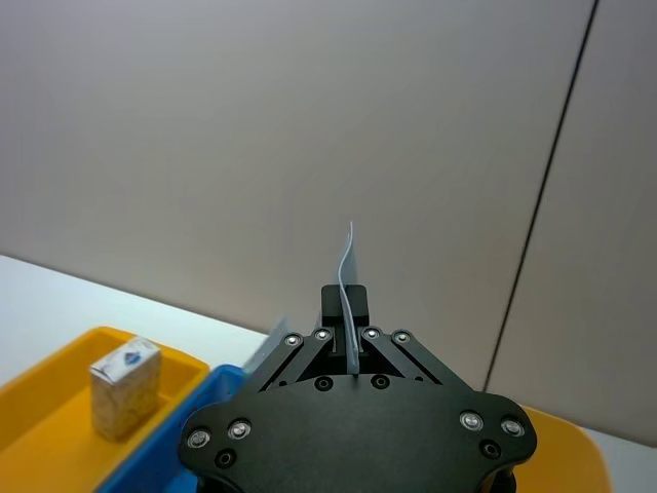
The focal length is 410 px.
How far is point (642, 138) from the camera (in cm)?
36.6
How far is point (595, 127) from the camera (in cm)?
37.6
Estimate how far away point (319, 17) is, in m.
0.424
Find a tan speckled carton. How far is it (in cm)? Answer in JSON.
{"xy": [124, 385], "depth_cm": 38.6}
